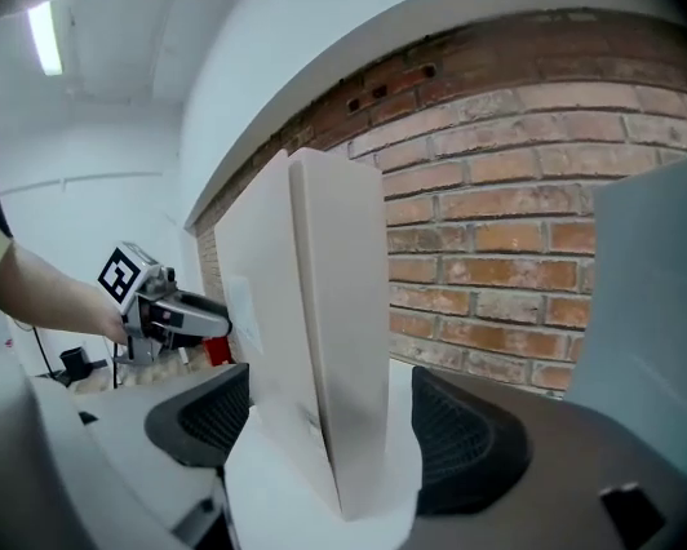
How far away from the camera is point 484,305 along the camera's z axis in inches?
12.07

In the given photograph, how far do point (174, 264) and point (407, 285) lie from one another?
8.181 feet

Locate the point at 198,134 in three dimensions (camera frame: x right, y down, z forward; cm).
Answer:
(-96.2, -95.4, 94.5)

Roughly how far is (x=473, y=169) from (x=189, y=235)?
8.568ft

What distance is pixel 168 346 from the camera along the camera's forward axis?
0.221 m

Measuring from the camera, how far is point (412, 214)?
37.2cm

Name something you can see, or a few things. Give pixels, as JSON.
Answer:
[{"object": "white box", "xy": [336, 327]}]

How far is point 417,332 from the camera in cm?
40.1

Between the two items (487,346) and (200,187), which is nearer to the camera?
(487,346)

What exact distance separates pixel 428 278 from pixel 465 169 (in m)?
0.211

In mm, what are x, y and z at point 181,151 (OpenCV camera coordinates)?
(-1775, -1387, 1543)

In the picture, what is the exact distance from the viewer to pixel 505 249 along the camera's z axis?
274 millimetres

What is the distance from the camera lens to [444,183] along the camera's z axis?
1.048ft

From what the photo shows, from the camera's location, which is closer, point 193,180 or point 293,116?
point 293,116

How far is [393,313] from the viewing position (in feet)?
1.429

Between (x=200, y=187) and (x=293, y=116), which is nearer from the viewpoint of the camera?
(x=293, y=116)

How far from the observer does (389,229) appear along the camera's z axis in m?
0.410

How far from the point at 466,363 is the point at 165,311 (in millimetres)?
498
